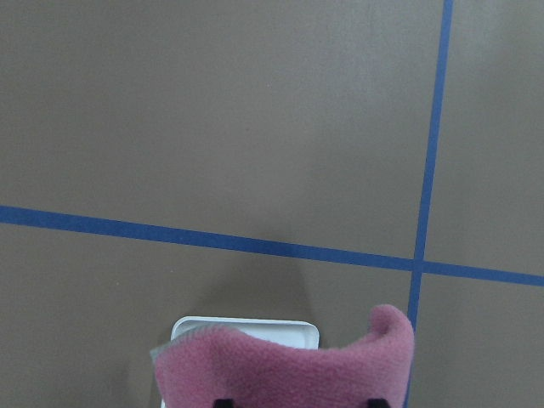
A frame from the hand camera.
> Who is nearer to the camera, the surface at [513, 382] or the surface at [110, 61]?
The surface at [110, 61].
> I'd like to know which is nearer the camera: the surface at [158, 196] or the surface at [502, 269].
The surface at [158, 196].
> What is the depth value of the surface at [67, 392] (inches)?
9.4in.
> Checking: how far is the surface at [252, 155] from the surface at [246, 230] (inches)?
2.1in.
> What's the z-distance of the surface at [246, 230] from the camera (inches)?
11.0in.
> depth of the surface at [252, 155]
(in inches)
11.1in.
